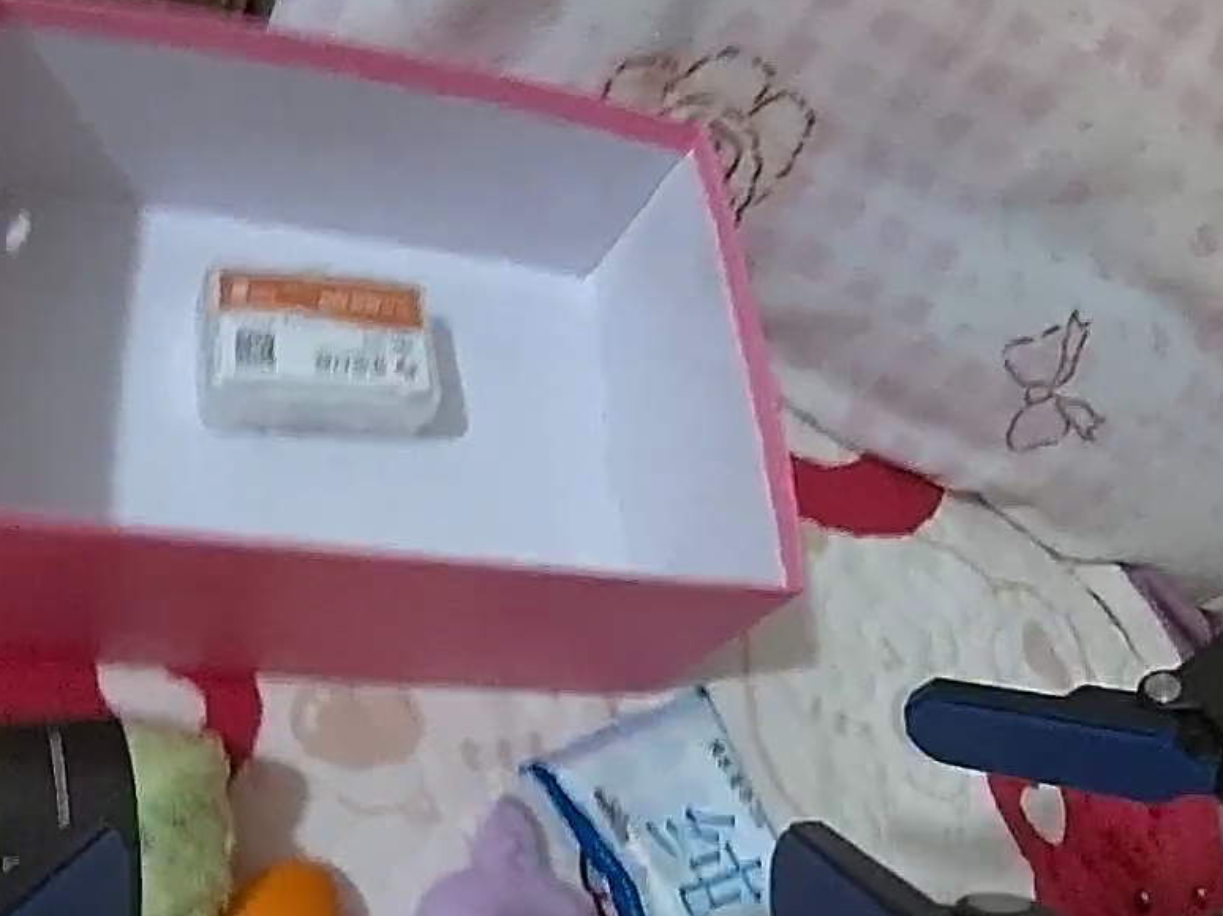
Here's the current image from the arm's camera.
Which side of the small white-and-orange packet located at (x=334, y=352), left or right from the camera's view, can a gripper come in from sideways with no risk of bumping the blue-and-white tissue pack?
a: right
b: left
b
In the picture, is moving to the pink checked pillow located at (x=898, y=62) from the centre a move away from or towards the left edge?
a: towards
b: away from
b
Along the image's horizontal, which way should someone push the small white-and-orange packet located at (x=334, y=352) to move it toward the blue-and-white tissue pack, right or left?
a: left
b: right
b
